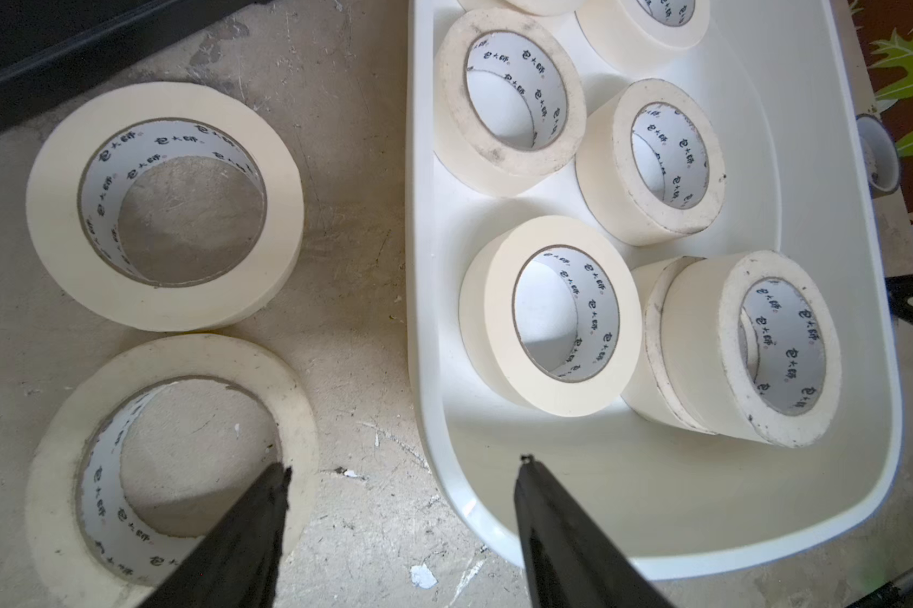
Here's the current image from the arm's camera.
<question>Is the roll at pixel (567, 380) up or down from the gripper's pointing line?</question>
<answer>down</answer>
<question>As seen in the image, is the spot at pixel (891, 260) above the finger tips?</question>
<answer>yes</answer>
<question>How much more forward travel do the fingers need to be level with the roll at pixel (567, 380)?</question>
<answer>4.2 inches</answer>
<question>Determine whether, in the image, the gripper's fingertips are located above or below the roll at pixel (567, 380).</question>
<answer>below</answer>
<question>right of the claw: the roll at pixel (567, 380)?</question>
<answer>yes</answer>
